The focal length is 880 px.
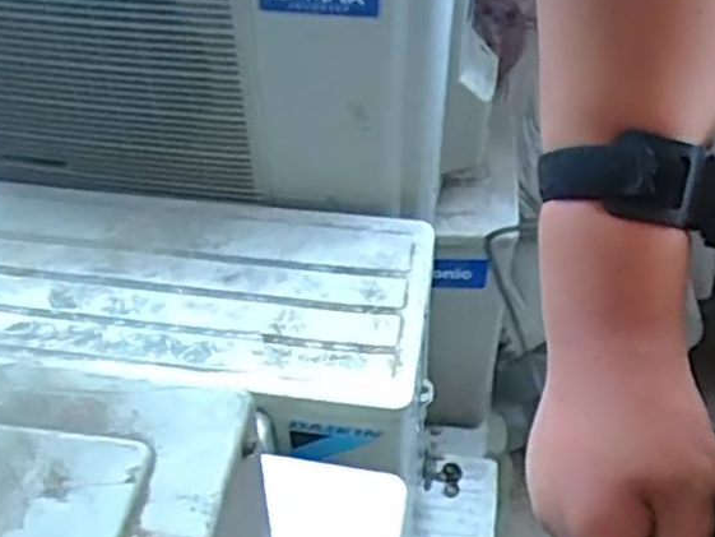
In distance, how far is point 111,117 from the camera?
1109 mm

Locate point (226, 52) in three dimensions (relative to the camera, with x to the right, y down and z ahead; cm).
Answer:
(-15.0, -24.7, 100.1)

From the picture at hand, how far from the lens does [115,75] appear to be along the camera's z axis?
1.07m

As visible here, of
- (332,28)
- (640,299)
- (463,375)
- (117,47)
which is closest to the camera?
(640,299)

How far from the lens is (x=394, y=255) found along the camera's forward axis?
3.553 feet

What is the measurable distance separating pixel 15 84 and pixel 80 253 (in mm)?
226

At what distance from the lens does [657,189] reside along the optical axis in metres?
0.37

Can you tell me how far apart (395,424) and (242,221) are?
13.02 inches

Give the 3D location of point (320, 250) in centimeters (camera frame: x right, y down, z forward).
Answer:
(-4.6, -2.2, 109.0)

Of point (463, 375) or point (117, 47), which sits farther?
point (463, 375)

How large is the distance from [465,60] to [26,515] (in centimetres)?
84.4

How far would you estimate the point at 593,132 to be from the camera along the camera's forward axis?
379 mm

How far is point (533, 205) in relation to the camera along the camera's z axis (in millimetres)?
1542

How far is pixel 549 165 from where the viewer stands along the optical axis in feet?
1.30

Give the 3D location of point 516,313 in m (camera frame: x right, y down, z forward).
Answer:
(0.270, 0.075, 1.510)

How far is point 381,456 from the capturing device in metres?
1.03

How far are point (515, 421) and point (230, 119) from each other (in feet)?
3.76

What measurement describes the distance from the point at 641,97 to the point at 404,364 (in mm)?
643

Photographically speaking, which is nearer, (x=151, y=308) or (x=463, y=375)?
(x=151, y=308)

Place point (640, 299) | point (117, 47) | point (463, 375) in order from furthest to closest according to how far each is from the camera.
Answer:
point (463, 375)
point (117, 47)
point (640, 299)

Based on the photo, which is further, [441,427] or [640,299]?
[441,427]

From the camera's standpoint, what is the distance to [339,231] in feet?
3.64

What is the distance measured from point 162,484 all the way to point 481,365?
1160 millimetres
